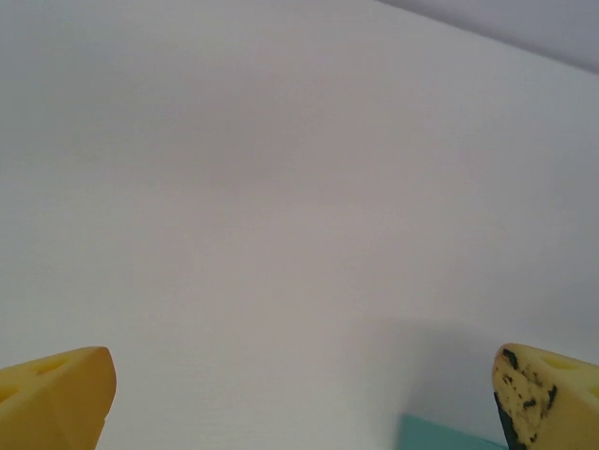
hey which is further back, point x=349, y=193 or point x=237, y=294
point x=349, y=193
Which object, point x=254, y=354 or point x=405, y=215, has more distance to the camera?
point x=405, y=215
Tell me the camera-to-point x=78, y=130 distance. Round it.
approximately 0.27 m
